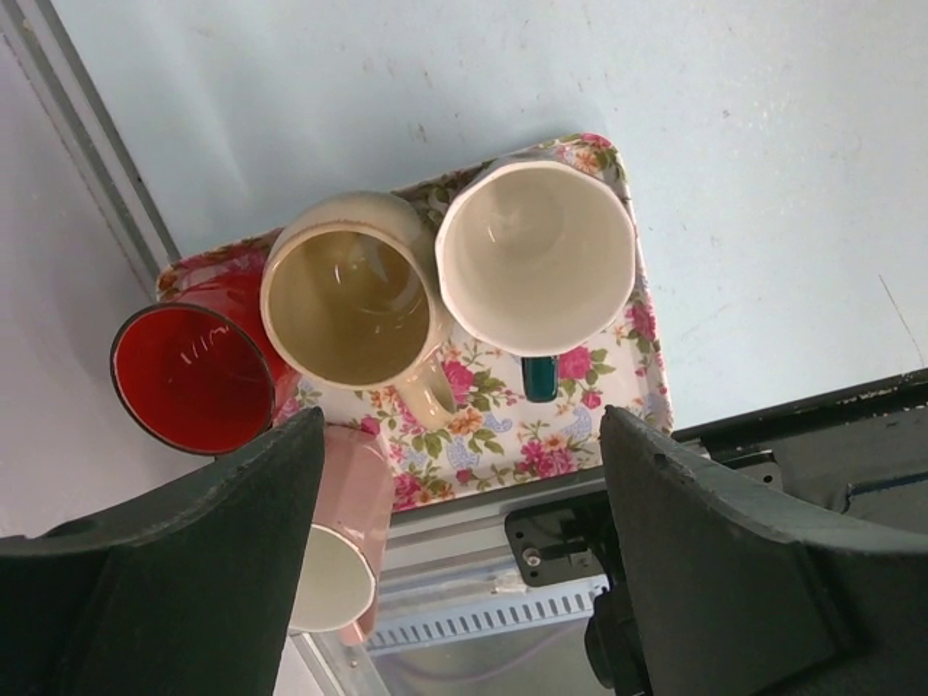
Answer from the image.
1. In the wrist camera image, which vertical direction is the floral tray @ (503, 441) from the pink mug @ (342, 558)? Pick down or up.
A. up
B. down
A.
2. gripper left or right of the pink mug @ (342, 558)?
A. right
B. left
A.
3. Moving the pink mug @ (342, 558) horizontally to reach the red cup @ (200, 377): right or left?
A. right
B. left
B.
4. right or left: where does the pink mug @ (342, 558) have to go to get to the floral tray @ (503, 441)?
A. left
B. right
B.
5. Which way in the image, up or down, should the robot move the pink mug @ (342, 558) to put it at the red cup @ (200, 377)?
A. up
B. down
A.
6. Will the fingertips stop short of the red cup @ (200, 377) if the gripper is pushed forward 0.07 meters?
A. Yes
B. No
A.
